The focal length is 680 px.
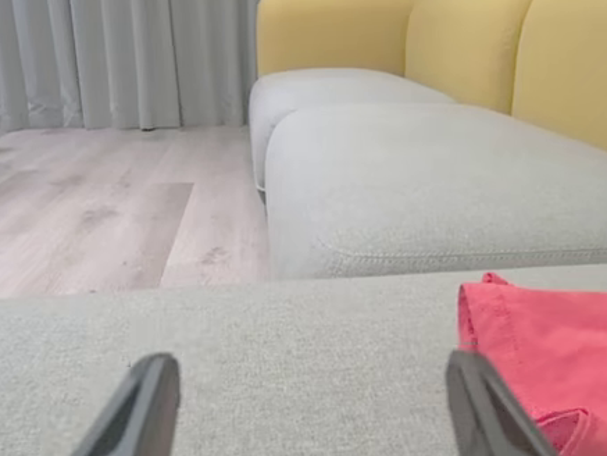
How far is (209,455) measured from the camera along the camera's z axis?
0.281m

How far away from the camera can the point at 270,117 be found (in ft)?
6.386

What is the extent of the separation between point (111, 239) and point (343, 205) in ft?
3.832

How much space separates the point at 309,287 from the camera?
0.490 meters

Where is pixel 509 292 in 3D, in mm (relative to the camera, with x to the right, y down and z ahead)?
(99, 31, 321)

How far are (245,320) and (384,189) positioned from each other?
455 millimetres

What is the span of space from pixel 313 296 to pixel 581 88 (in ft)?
3.592

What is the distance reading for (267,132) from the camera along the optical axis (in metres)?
1.909

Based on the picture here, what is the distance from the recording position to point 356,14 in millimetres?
2824

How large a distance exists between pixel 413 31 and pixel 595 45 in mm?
1445

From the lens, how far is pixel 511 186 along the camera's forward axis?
2.672 ft

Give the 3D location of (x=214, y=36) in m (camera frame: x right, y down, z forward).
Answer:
(-0.456, -0.984, 3.703)

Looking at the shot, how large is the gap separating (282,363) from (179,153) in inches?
108.50

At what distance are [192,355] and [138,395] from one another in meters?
0.285

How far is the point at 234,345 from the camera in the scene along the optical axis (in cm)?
38.3

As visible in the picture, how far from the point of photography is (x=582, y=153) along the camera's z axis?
1.032m

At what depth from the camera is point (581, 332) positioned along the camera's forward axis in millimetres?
301

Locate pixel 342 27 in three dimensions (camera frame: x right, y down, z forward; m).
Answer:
(0.163, -0.793, 2.838)
